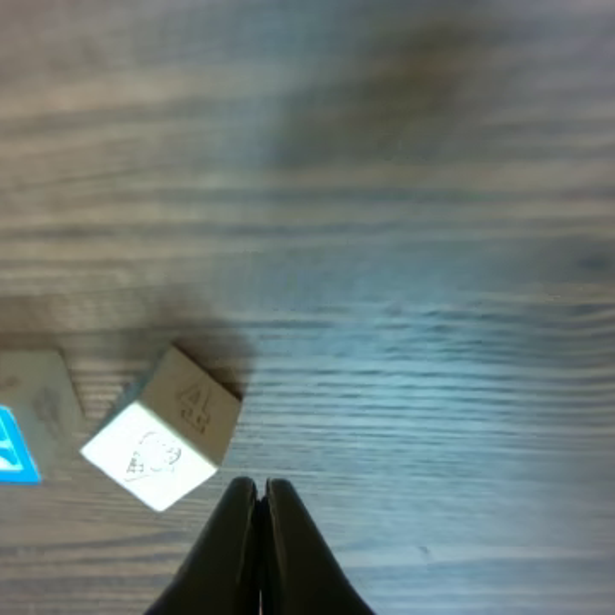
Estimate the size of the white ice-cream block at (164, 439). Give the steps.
True size ~ 3.9 cm
Edges: (126, 487), (213, 381)
Size in pixels = sqrt((213 - 126)**2 + (487 - 381)**2) = 137 px
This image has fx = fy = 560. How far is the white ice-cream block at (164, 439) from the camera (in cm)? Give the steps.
Depth = focal length * true size / size in pixels = 560 * 3.9 / 137 = 15.9 cm
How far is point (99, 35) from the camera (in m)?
0.132
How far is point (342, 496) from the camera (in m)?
0.188
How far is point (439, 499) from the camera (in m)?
0.179
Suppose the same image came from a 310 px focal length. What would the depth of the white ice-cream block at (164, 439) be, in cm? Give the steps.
Depth = focal length * true size / size in pixels = 310 * 3.9 / 137 = 8.8 cm
